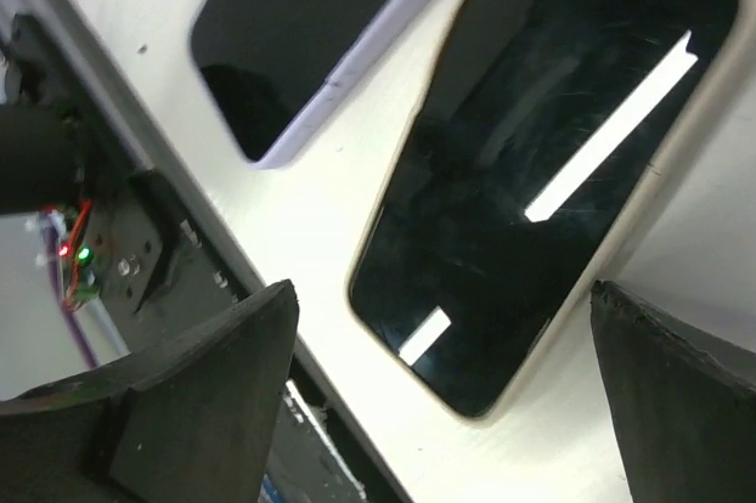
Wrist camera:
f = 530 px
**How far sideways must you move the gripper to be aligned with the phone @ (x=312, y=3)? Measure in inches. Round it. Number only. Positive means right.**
-2

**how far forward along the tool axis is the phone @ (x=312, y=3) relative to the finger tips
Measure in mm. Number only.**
94

